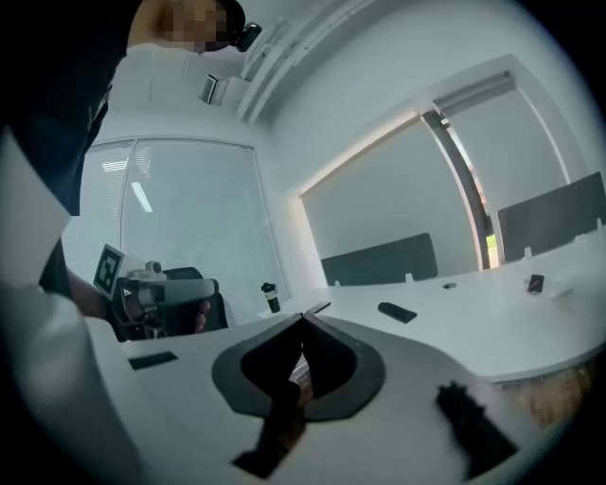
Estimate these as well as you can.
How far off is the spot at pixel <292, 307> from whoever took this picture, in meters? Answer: ~0.924 m
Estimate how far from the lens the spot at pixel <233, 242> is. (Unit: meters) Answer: ~1.059 m
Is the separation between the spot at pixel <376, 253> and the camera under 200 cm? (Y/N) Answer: Y
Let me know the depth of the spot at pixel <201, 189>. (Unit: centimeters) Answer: ~99.0 cm
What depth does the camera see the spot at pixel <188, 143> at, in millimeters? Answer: ~977 mm
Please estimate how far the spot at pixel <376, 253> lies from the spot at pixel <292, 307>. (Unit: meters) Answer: ~0.659 m
